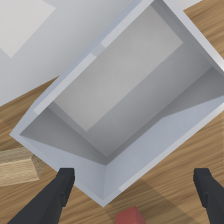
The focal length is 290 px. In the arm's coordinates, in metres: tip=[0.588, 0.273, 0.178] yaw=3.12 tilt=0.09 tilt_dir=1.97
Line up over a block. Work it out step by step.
Block: at (4, 169)
Where the gripper would land: (127, 72)
Gap right in the picture ~ -0.134 m
Gap up in the picture ~ -0.097 m
Picture right, in the arm's axes = (cos(yaw), sin(yaw)) = (cos(3.12), sin(3.12)) = (-1.000, 0.022)
Picture up, in the arm's axes = (-sin(yaw), cos(yaw)) = (-0.022, -1.000)
Move = gap right * picture right + gap up * picture up = -0.134 * (-1.000, 0.022) + (-0.097) * (-0.022, -1.000) = (0.136, 0.094) m
New position = tip + move = (0.588, 0.273) + (0.136, 0.094) = (0.724, 0.367) m
Length of the move = sqrt(0.136**2 + 0.094**2) = 0.165 m
Lined up to begin with (within 0.02 m)? 0.165 >= 0.02, so no
